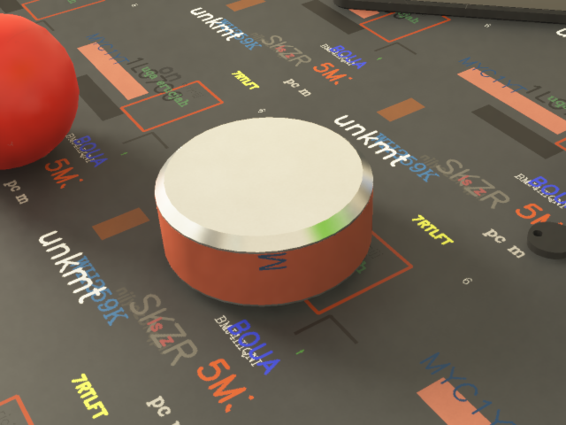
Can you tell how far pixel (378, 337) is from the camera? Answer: 31.0 cm
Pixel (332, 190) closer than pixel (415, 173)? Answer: yes
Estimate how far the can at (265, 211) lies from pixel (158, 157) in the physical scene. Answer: 10.8 cm
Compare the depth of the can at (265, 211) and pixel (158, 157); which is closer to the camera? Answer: the can at (265, 211)
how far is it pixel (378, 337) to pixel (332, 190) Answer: 5.7 cm
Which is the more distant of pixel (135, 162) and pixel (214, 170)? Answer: pixel (135, 162)
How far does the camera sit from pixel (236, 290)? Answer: 31.6 cm
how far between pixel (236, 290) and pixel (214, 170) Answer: 5.0 cm
